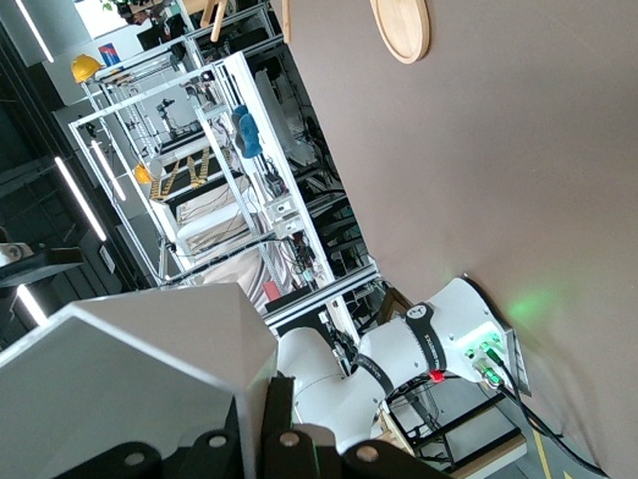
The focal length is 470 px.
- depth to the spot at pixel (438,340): 35.9 in
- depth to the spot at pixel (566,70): 18.7 in
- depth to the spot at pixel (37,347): 5.7 in
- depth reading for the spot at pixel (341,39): 39.8 in
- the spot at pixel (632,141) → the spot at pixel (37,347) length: 19.5 in
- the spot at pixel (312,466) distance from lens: 4.2 in
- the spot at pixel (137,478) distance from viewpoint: 4.1 in
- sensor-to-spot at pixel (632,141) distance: 17.4 in
